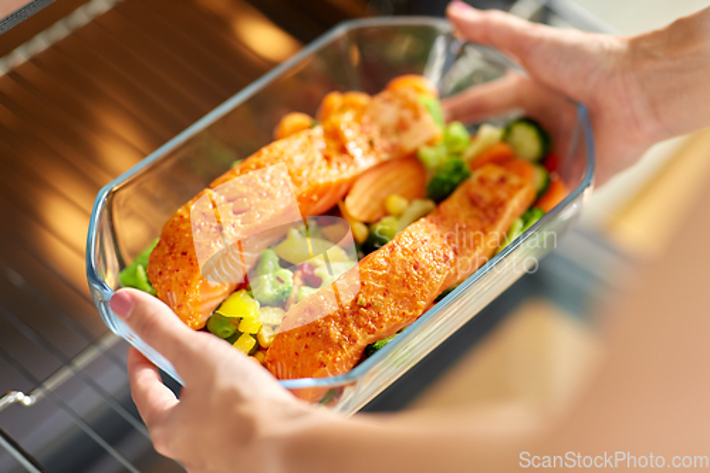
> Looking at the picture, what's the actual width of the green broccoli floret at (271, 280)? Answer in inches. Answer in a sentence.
A grasp on the green broccoli floret at (271, 280) requires a jaw opening of about 1.1 inches.
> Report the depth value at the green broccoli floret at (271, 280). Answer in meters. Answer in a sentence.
The green broccoli floret at (271, 280) has a depth from the camera of 0.378 meters.
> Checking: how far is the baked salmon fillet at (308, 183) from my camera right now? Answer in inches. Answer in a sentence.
The camera sees the baked salmon fillet at (308, 183) at a depth of 15.6 inches.
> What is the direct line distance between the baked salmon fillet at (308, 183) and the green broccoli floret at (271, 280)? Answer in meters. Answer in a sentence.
Taking depth into account, the baked salmon fillet at (308, 183) and the green broccoli floret at (271, 280) are 0.055 meters apart.
